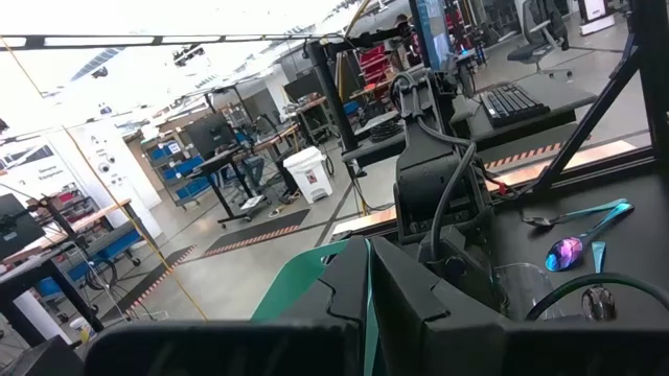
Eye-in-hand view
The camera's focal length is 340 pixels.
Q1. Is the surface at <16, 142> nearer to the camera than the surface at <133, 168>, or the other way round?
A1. The surface at <16, 142>, by the look of it.

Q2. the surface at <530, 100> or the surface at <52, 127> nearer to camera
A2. Looks like the surface at <530, 100>.

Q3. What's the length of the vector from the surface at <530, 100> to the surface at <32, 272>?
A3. Around 11.4 feet.

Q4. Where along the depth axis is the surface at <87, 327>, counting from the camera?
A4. It's 9.8 feet away.

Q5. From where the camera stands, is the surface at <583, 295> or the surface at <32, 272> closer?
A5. Closer: the surface at <583, 295>

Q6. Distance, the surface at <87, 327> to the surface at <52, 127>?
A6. Roughly 9.5 feet in a straight line.

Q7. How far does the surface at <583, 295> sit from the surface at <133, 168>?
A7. 19.6 feet

